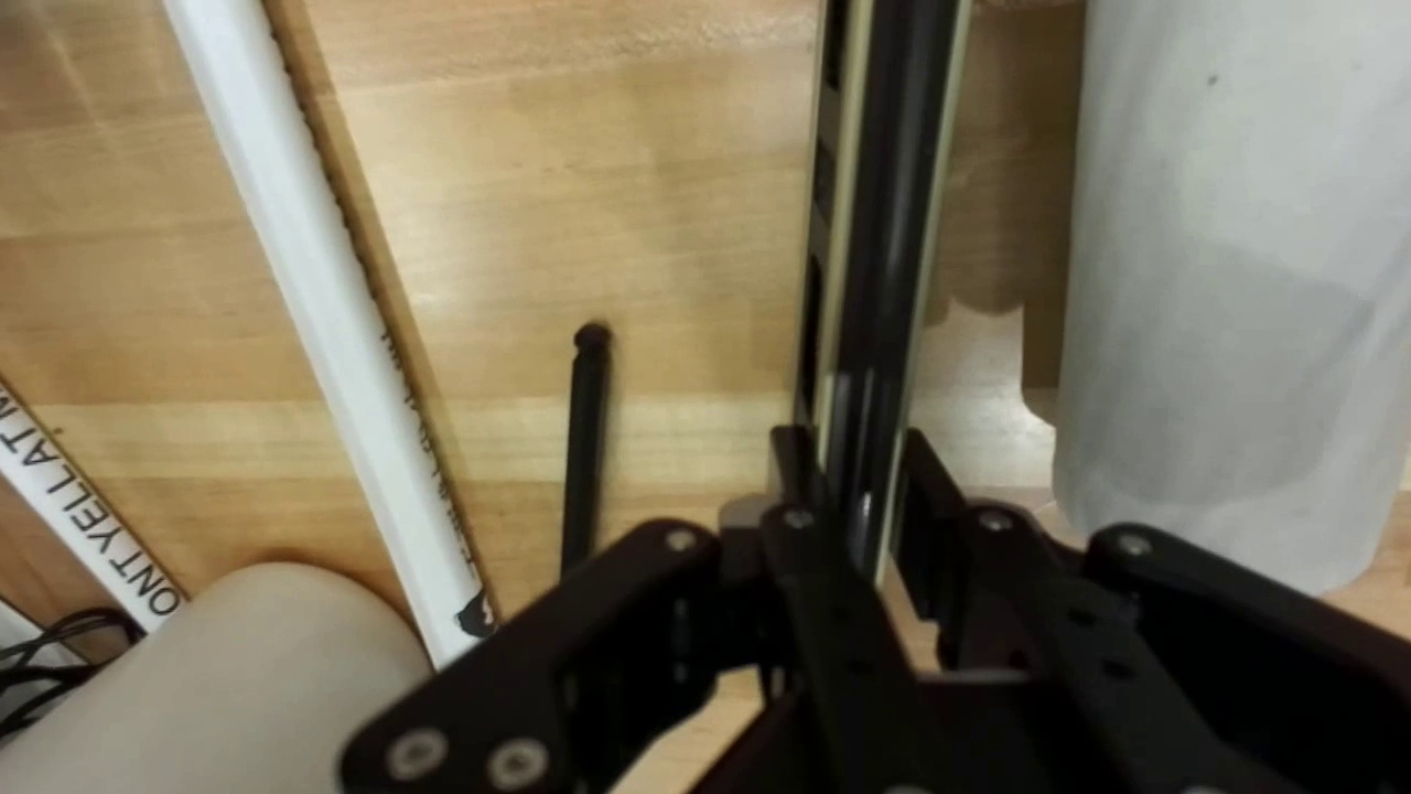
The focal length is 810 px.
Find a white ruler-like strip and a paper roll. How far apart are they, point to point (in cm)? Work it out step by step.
White ruler-like strip: pixel (331, 319), depth ≈ 20.1 cm
Paper roll: pixel (1246, 297), depth ≈ 11.5 cm
Offset in the image plane ≈ 17.0 cm
Depth offset = 20.1 - 11.5 = 8.6 cm
Distance = √(offset in the image plane² + depth offset²) = √(17.0² + 8.6²) = 19.1 cm
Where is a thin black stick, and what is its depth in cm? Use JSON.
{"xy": [586, 440], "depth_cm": 21.1}
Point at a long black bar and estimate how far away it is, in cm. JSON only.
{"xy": [882, 255], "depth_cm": 12.6}
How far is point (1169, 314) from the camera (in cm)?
12.3
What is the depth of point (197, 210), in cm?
21.3
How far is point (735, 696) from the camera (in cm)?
25.4
